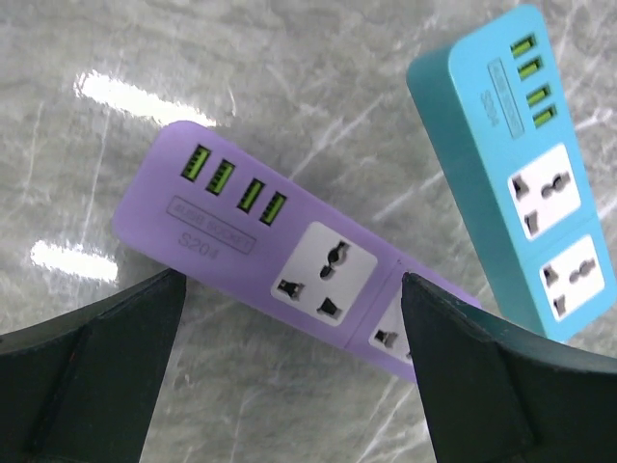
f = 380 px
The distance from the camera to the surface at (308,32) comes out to 0.158 metres.
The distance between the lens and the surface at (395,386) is 0.207 metres.
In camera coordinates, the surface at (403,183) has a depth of 0.184 metres.
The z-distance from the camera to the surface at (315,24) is 0.159 metres.
